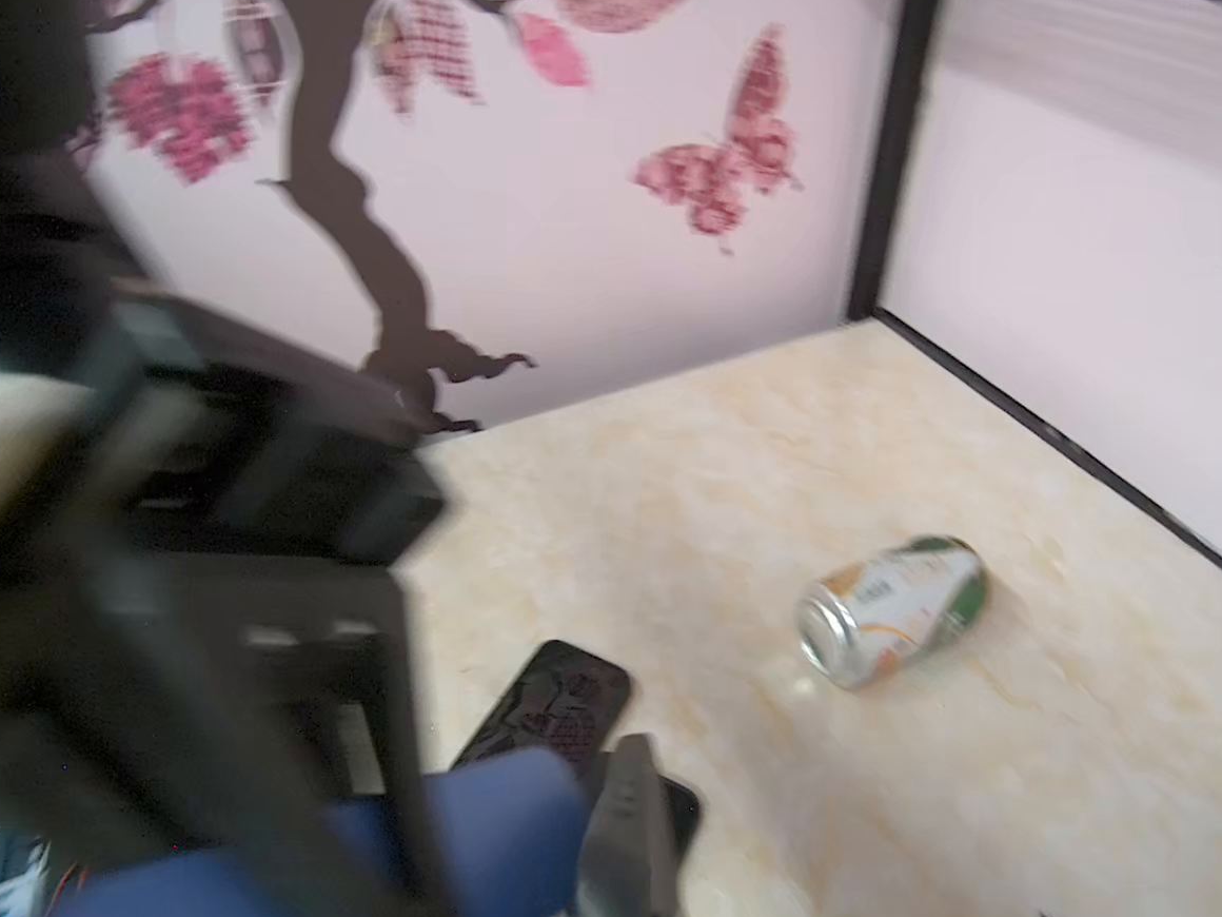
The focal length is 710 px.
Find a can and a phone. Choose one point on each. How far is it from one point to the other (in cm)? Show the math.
Can: pixel (905, 600), depth ~ 43.6 cm
Phone: pixel (560, 705), depth ~ 45.8 cm
Difference in the image plane ~ 22.3 cm
Depth difference = 45.8 - 43.6 = 2.2 cm
Straight-line distance = sqrt(difference in the image plane**2 + depth difference**2) = sqrt(22.3**2 + 2.2**2) = 22.4 cm
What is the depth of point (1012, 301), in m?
0.673
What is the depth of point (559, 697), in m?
0.464
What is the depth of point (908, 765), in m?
0.427
